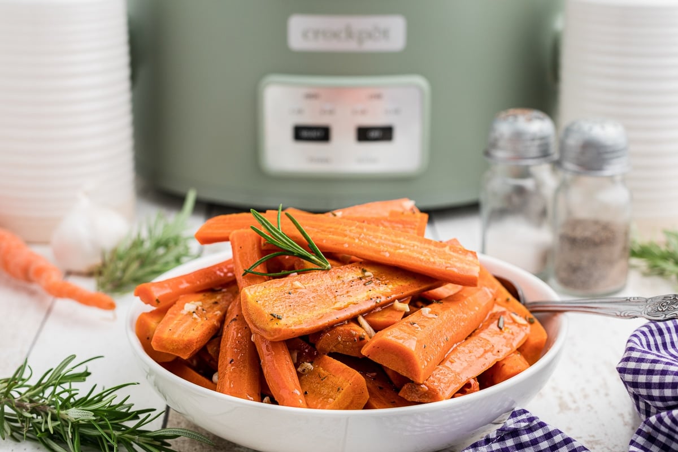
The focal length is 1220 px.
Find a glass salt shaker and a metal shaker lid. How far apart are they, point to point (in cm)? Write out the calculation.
Glass salt shaker: pixel (592, 209), depth ~ 72.2 cm
Metal shaker lid: pixel (594, 148), depth ~ 68.8 cm
Difference across the image ~ 3.5 cm
Depth difference = 72.2 - 68.8 = 3.4 cm
Total distance = sqrt(difference across the image**2 + depth difference**2) = sqrt(3.5**2 + 3.4**2) = 4.9 cm
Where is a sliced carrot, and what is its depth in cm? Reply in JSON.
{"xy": [377, 246], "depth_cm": 54.7}
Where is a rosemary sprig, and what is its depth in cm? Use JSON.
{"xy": [148, 251], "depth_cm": 73.7}
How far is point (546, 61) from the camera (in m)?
0.824
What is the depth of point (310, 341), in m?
0.529
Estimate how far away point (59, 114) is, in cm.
77.1
